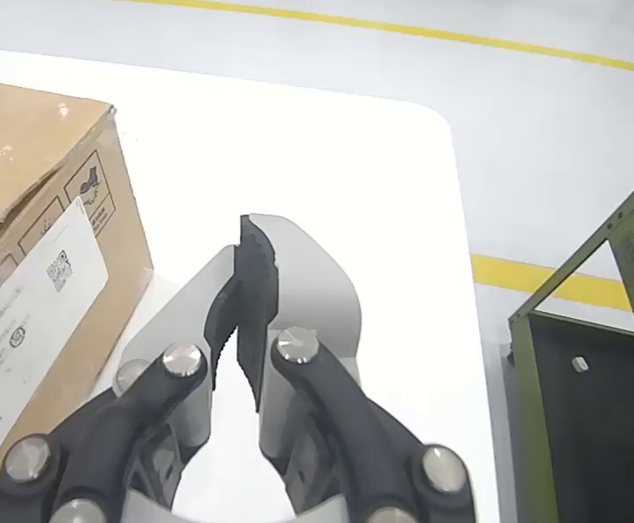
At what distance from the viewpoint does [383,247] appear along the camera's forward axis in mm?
404

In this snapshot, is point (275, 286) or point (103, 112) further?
point (103, 112)

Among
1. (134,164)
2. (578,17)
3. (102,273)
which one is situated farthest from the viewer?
(578,17)

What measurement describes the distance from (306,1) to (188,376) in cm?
249.3

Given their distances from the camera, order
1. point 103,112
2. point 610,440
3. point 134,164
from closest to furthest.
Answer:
1. point 103,112
2. point 134,164
3. point 610,440

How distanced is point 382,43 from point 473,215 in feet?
3.49

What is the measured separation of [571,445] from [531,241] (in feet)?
2.18

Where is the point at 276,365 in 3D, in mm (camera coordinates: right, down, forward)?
(-9, 21, 84)

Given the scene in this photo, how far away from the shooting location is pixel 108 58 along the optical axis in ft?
5.33

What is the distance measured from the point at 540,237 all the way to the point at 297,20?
148.7cm

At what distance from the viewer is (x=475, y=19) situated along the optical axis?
225.3 cm

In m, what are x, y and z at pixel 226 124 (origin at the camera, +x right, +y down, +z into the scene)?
(-0.109, -0.161, 0.483)

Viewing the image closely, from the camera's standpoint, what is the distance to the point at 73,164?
195mm

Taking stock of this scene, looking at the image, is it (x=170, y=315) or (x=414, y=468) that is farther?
(x=170, y=315)

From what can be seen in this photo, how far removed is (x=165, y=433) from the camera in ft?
0.25

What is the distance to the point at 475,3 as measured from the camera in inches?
93.89

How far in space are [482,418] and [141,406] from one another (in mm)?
301

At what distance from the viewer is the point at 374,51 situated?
75.52 inches

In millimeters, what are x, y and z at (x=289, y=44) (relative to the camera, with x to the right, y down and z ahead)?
(-131, -983, 1872)

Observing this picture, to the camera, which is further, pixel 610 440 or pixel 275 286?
pixel 610 440

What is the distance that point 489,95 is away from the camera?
182.7cm

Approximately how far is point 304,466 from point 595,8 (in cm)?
334.9

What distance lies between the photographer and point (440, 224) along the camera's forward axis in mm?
431
